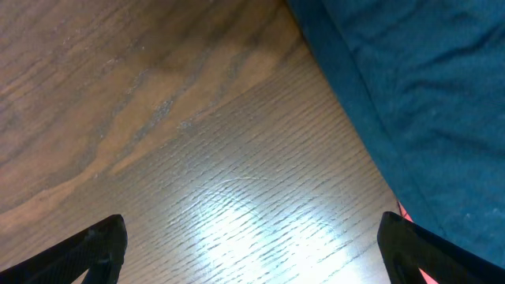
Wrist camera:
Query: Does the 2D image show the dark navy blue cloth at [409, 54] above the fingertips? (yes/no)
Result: Yes.
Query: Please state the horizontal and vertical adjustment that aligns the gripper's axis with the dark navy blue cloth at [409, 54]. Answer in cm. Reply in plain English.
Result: The offset is 10.0 centimeters to the right and 5.4 centimeters up.
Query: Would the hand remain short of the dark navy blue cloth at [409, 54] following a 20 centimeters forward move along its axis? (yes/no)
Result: No.
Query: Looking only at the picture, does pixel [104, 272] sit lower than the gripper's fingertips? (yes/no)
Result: Yes.
